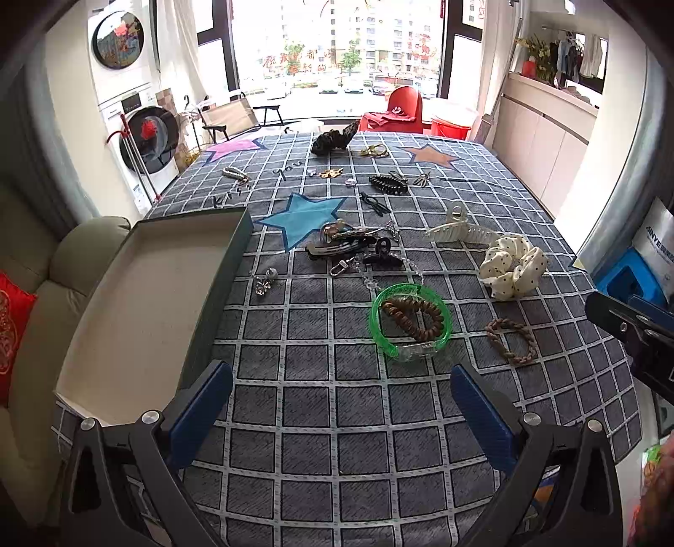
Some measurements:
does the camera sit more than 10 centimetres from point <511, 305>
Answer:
yes
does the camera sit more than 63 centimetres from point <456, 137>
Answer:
yes
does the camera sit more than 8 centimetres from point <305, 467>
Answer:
yes
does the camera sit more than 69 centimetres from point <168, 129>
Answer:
yes
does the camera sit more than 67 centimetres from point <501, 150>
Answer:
yes
